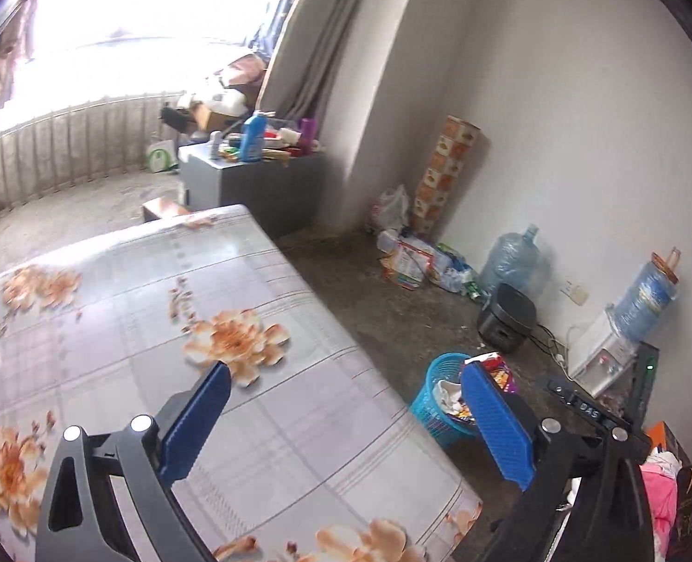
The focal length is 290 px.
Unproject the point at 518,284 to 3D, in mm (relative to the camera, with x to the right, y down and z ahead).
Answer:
(869, 15, 1245)

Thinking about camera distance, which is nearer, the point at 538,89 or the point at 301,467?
the point at 301,467

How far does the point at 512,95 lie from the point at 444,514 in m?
1.70

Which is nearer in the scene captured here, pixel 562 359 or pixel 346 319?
pixel 346 319

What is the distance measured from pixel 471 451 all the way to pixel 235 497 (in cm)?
81.4

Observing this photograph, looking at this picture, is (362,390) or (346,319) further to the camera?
(346,319)

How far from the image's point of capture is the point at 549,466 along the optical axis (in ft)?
0.15

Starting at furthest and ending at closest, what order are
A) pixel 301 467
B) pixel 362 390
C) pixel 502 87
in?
pixel 502 87, pixel 362 390, pixel 301 467

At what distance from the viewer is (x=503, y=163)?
1274 mm

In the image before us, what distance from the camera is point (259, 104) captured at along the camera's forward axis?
1085 millimetres

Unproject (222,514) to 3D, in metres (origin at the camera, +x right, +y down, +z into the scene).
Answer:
(-0.094, 0.177, 0.146)

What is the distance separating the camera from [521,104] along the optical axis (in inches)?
42.11

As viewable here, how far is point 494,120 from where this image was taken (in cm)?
121.6

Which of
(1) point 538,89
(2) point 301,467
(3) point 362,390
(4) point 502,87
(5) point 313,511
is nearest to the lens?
(5) point 313,511

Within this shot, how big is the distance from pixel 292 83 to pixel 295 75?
0.04 meters

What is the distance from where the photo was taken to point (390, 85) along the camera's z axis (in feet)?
3.46

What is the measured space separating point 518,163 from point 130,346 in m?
1.66

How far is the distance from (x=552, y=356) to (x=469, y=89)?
153.8 centimetres

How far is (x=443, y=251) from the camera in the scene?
1.53m

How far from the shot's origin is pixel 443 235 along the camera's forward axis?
1678 millimetres

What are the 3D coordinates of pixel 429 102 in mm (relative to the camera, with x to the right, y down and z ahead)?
(467, -994, 1308)

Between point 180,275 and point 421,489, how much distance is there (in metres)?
0.36

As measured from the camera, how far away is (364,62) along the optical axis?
3.316 feet
